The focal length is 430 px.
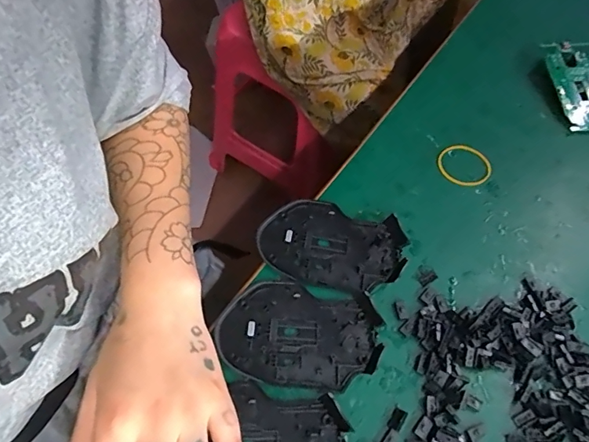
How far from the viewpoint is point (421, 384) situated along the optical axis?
298 millimetres

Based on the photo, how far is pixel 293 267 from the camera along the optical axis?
335 millimetres

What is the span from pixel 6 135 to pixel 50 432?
24.5 centimetres

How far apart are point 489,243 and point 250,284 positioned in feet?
0.659

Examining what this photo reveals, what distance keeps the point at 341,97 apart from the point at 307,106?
79mm

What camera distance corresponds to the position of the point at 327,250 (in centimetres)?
34.4

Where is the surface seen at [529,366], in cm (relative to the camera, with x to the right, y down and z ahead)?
(17.0, 10.5, 30.5)

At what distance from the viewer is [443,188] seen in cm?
38.2

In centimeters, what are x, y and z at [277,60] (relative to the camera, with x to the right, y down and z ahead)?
(-2.8, -27.1, 72.3)

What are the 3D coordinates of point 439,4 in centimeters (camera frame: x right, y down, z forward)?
(31.3, -46.7, 92.2)

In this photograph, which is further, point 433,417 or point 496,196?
point 496,196

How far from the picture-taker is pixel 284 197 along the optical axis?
130.6cm

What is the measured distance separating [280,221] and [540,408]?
9.09 inches

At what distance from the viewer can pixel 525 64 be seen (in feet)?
1.607

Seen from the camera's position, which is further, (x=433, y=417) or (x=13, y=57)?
(x=433, y=417)

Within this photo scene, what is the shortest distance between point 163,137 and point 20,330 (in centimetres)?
19.4

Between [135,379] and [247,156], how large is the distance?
0.906 metres

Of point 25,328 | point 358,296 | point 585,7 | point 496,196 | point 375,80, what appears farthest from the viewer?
point 375,80

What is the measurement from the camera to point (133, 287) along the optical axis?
0.290 meters

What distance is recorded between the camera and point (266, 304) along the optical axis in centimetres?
32.2

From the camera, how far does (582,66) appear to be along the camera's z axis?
1.436ft

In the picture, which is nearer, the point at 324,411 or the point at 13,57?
the point at 13,57

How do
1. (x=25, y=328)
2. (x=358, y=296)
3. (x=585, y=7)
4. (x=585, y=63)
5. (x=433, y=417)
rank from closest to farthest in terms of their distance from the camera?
(x=25, y=328), (x=433, y=417), (x=358, y=296), (x=585, y=63), (x=585, y=7)
